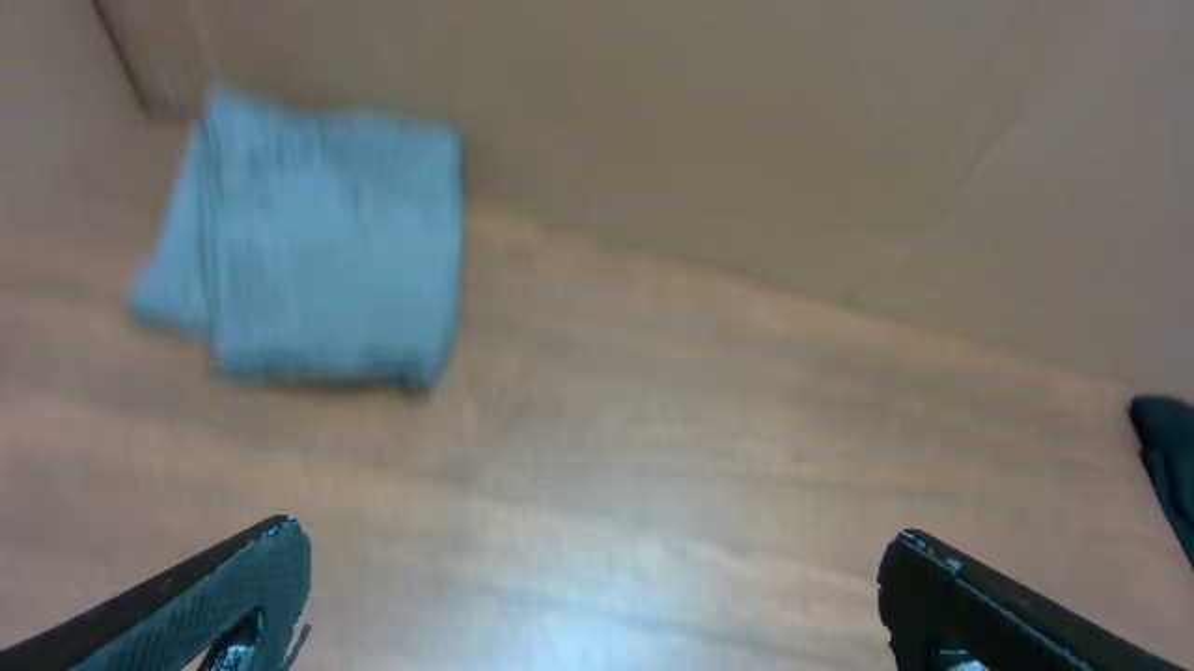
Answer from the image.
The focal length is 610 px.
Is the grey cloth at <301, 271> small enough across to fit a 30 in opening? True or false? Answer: true
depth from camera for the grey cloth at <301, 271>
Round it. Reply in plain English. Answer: The estimated depth of the grey cloth at <301, 271> from the camera is 56 cm.
